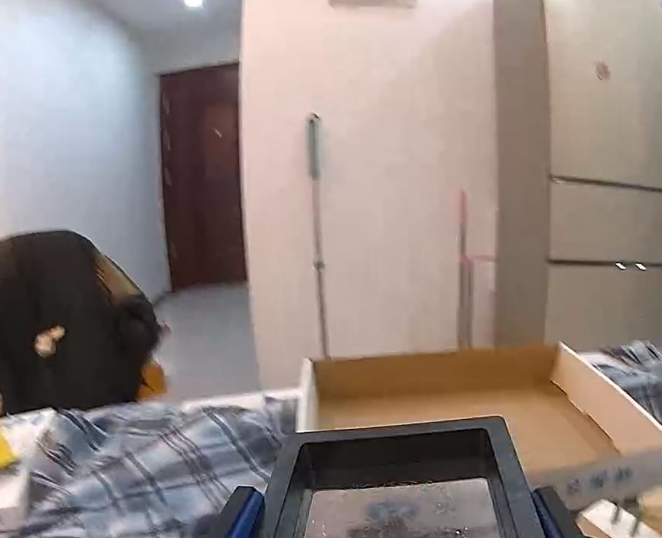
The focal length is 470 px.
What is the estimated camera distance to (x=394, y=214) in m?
1.72

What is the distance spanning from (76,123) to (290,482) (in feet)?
10.38

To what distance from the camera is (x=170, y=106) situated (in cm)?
412.1

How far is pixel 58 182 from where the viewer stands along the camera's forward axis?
2413 mm

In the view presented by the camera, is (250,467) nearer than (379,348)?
Yes

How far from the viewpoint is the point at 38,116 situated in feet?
7.04

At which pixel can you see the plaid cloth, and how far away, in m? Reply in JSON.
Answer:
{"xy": [106, 490], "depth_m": 0.266}

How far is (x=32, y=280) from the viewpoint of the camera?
1.20 metres

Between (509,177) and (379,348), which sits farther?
(379,348)

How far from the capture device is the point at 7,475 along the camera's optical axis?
280 millimetres

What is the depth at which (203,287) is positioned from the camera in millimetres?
4397

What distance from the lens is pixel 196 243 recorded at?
4.32 metres

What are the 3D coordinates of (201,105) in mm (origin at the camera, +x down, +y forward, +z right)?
(-1571, 4113, -1230)

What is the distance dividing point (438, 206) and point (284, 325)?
28.90 inches

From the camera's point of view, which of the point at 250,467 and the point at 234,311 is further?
the point at 234,311

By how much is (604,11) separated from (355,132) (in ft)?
3.17

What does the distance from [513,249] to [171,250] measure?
3.53 m

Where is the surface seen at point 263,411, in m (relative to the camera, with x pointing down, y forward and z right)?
(0.122, 0.391, -0.060)
